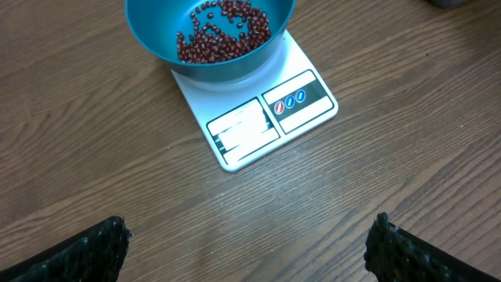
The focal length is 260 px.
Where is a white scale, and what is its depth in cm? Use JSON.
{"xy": [256, 110], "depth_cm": 29.3}
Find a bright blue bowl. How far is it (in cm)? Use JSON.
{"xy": [157, 16], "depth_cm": 28.5}
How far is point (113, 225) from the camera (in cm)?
8.7
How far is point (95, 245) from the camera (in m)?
0.077
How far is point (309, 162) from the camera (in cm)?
29.1
